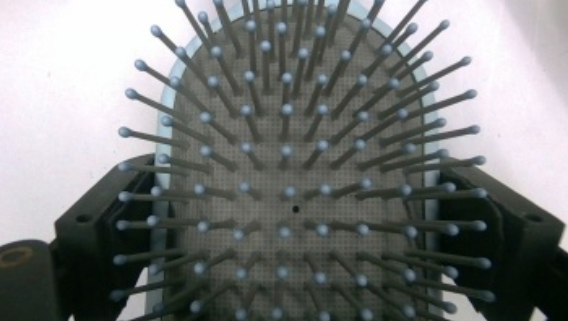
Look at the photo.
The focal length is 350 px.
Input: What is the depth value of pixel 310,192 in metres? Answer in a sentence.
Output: Pixel 310,192 sits about 0.082 m away.
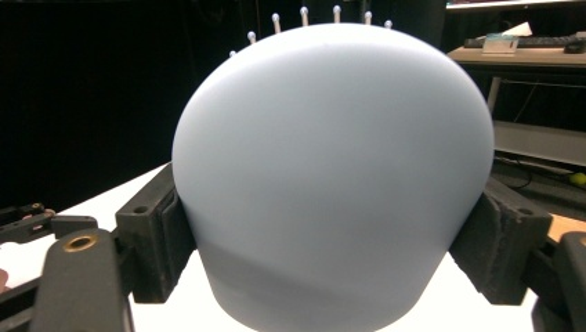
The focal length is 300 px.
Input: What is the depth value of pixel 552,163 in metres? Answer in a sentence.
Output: Pixel 552,163 sits about 1.691 m away.
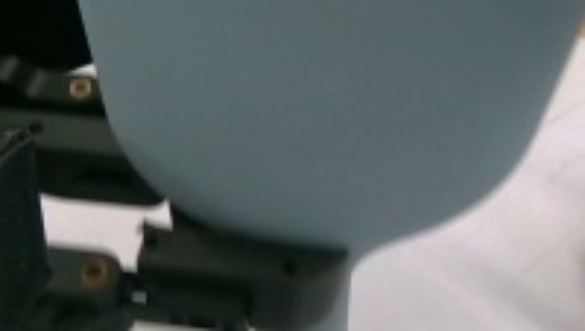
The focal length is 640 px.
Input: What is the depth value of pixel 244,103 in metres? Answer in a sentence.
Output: Pixel 244,103 sits about 0.096 m away.
